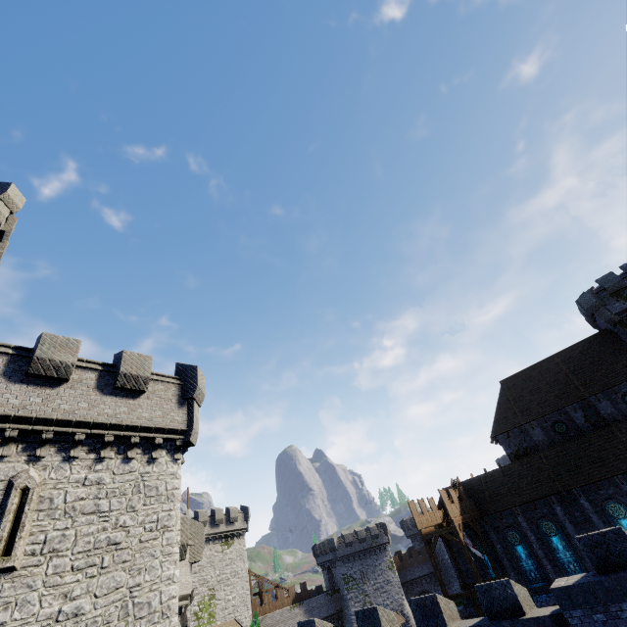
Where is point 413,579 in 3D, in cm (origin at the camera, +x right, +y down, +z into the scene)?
(1756, 4650, 5481)

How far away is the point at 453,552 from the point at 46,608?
97.0ft

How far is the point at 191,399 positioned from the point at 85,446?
4719mm

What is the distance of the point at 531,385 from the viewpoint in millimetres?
33781

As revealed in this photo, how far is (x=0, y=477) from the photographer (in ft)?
33.2

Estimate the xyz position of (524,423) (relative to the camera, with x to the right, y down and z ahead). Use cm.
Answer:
(2108, 1100, 3130)

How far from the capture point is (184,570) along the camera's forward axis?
16781 millimetres

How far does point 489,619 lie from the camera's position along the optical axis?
11.1 meters

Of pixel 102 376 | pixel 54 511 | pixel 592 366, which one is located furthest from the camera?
pixel 592 366

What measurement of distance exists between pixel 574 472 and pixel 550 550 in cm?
652

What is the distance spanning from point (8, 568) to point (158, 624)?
506 centimetres

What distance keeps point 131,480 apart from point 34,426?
159 inches

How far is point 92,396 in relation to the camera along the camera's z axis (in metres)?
13.1

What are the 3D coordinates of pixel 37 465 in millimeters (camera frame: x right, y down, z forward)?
(-9608, 5307, 10922)

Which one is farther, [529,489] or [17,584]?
[529,489]

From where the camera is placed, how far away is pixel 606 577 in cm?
923

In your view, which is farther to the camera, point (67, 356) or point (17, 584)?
point (67, 356)

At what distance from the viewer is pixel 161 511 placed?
1272 cm

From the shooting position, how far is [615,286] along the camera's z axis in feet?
96.9

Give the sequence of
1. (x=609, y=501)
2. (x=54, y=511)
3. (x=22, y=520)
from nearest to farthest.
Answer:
(x=22, y=520), (x=54, y=511), (x=609, y=501)

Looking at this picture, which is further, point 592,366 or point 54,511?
point 592,366

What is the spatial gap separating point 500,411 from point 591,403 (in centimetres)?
789

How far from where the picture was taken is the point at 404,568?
55281 mm
